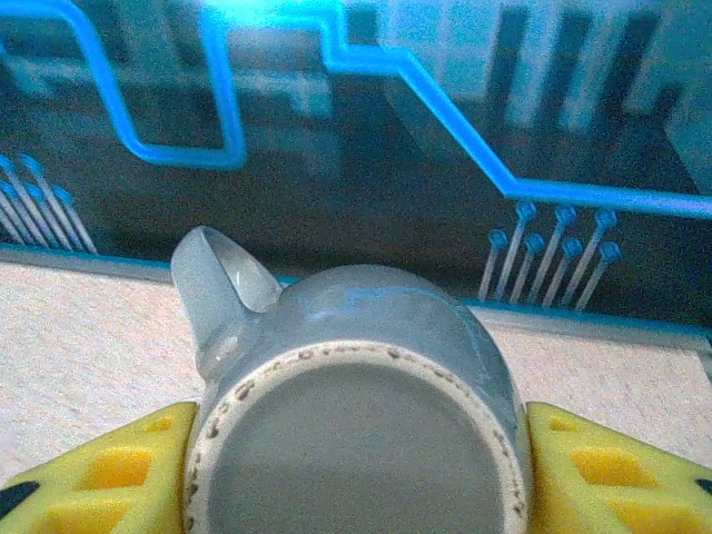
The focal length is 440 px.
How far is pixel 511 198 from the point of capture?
414 millimetres

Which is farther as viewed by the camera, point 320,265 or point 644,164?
point 320,265

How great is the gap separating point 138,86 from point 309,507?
434 mm

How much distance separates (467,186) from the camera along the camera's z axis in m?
0.41

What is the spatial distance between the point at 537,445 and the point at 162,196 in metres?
0.49

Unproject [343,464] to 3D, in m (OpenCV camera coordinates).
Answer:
(-0.002, 0.032, 0.071)

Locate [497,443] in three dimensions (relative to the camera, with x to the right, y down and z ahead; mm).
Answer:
(23, 28, 70)

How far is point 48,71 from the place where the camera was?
40.3 cm

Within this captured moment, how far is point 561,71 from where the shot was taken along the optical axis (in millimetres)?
328

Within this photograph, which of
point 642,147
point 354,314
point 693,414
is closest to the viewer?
point 354,314

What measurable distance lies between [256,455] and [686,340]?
1.805ft

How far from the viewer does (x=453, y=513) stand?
71mm

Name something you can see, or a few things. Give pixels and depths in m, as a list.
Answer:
- grey mug (356, 367): 0.069 m

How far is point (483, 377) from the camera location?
7.6 centimetres

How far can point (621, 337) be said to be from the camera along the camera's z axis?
1.548ft

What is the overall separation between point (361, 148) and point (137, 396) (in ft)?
1.05

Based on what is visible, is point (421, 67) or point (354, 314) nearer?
point (354, 314)

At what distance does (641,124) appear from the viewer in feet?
1.13
